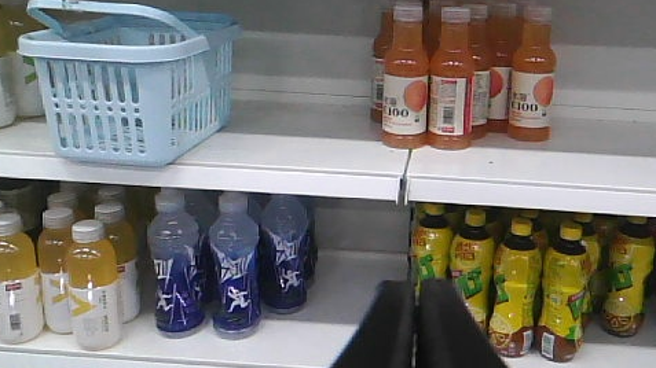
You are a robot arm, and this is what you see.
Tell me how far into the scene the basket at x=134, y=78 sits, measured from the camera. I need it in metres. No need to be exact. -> About 0.80 m
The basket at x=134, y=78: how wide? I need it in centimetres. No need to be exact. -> About 26 cm
